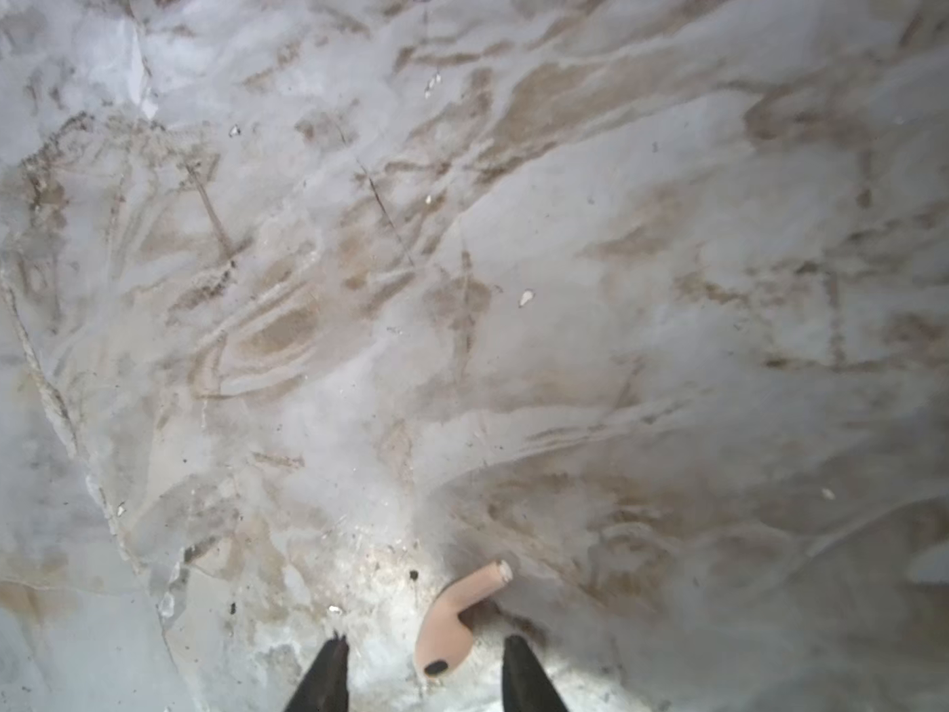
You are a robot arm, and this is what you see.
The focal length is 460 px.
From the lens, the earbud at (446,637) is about 0.124 metres away.
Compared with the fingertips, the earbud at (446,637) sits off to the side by 0.007 metres to the right.
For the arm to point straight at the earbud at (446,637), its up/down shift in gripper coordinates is 0.022 metres down.
